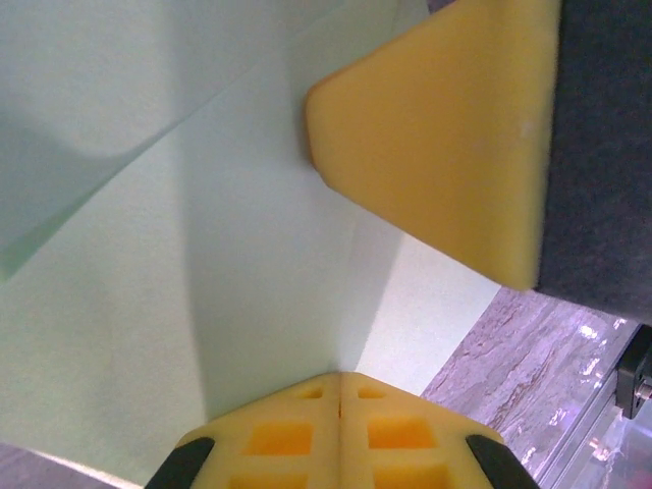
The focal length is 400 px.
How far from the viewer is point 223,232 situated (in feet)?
0.21

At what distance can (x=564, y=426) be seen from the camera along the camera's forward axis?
0.22 metres

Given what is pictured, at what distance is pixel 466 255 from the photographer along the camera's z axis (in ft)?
0.16

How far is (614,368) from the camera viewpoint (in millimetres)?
249

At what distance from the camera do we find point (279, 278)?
2.95 inches

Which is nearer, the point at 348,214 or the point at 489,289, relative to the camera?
the point at 348,214

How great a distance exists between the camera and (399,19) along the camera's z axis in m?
0.07

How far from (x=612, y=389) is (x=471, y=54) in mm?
303

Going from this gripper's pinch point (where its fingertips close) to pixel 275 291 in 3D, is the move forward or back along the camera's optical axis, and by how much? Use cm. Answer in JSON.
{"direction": "back", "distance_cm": 1.8}

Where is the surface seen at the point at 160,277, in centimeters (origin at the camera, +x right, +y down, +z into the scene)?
(-2.6, 0.5, 6.1)

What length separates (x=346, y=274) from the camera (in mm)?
85

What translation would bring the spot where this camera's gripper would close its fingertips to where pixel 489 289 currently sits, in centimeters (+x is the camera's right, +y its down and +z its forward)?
(4.8, -2.1, 3.1)

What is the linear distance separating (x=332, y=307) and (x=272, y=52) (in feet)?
0.16

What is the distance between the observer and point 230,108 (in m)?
0.06

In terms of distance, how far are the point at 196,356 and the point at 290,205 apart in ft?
0.10

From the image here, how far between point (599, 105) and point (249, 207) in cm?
4.9

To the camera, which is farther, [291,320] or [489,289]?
[489,289]

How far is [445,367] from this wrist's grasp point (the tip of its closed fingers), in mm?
44

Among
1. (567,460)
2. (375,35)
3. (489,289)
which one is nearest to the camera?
(375,35)

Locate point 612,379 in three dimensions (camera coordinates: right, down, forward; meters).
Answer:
(0.181, 0.086, 0.253)

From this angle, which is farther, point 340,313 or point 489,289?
point 489,289

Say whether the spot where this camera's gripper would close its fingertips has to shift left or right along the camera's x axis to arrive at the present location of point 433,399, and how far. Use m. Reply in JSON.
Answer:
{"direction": "right", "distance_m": 0.030}

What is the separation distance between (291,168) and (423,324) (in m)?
0.06

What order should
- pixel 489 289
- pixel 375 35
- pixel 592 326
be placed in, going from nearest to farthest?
pixel 375 35
pixel 489 289
pixel 592 326

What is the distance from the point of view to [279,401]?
0.248 ft

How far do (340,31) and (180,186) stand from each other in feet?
0.12

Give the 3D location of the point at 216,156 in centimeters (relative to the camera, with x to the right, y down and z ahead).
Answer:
(-1.8, -1.4, 6.1)
